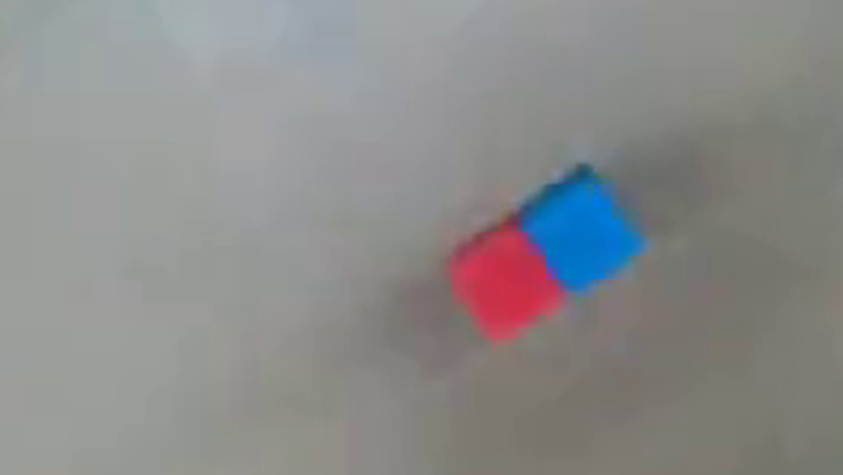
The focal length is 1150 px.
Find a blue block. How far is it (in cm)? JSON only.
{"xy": [592, 230], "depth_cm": 44.9}
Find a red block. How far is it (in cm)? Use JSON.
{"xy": [503, 277], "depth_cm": 45.2}
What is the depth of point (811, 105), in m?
0.471
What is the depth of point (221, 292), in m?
0.485
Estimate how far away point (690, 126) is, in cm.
47.3
